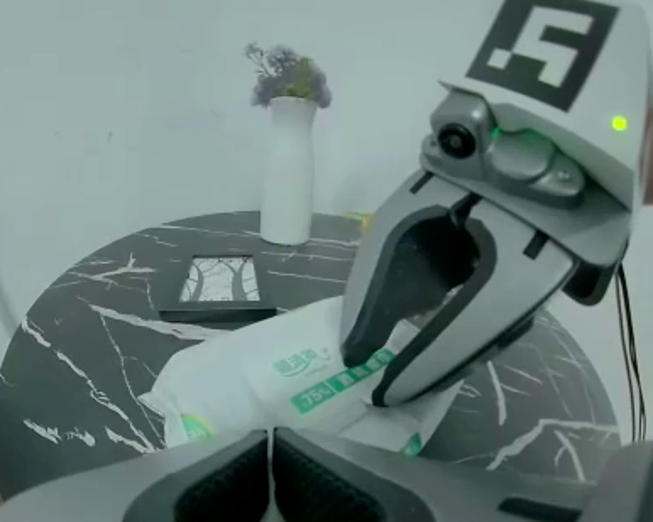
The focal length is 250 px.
What's the camera depth reading for pixel (452, 201) in inches? Roughly is fine. Just the number.
=> 5
please estimate depth for pixel (305, 115)
In inches, please. Roughly is fine. Just the number.
=> 16
Please tell me the depth of pixel (285, 203) as seen from the camera. In inches, please. Roughly is fine. Just the number.
=> 17
Depth of pixel (432, 411) from the viewer in inches? Roughly is fine. Just the number.
=> 5
How far apart, point to point, are pixel (171, 377) and pixel (356, 191) in inches? Roughly is fine. Just the number.
=> 32
pixel (171, 377) further from lens than pixel (356, 191)
=> No
